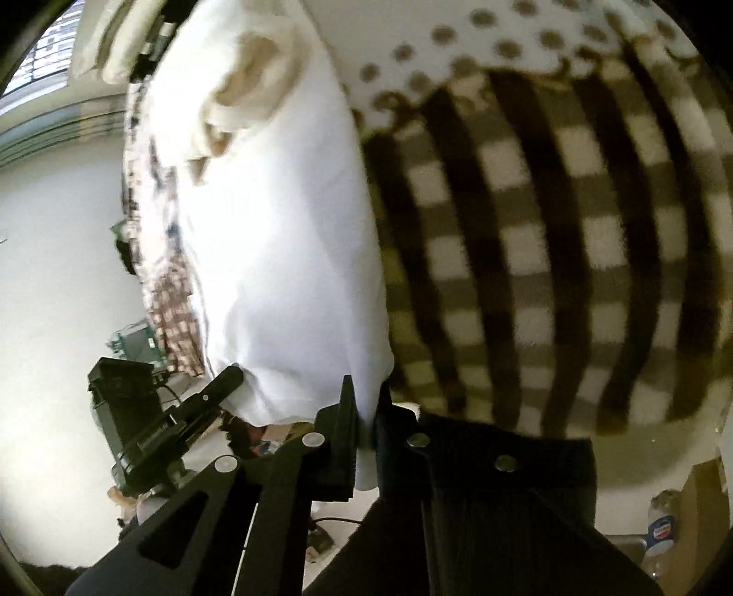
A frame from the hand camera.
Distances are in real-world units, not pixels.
The estimated distance from the point at (567, 205) to the point at (420, 287) is 7.8 cm.
The point at (391, 124) lies at roughly 12.1 cm from the camera.
In the real scene, the point at (126, 300) and the point at (391, 124) are separated by 218.9 cm, point to point.
The range offset of the point at (420, 287) beyond the point at (471, 119) is 4.8 cm.
Along the camera's viewing axis, the point at (126, 300) is 149.8 cm out.
